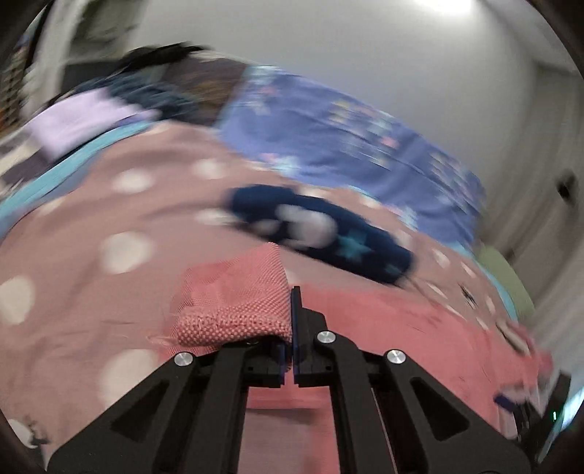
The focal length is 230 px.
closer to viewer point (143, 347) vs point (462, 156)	Point (143, 347).
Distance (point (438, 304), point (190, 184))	21.8in.
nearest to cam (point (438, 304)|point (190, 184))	Point (438, 304).
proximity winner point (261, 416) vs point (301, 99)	Point (261, 416).
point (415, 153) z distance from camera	37.2in.
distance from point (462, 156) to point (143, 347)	66.6in.
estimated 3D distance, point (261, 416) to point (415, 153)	46.3in.
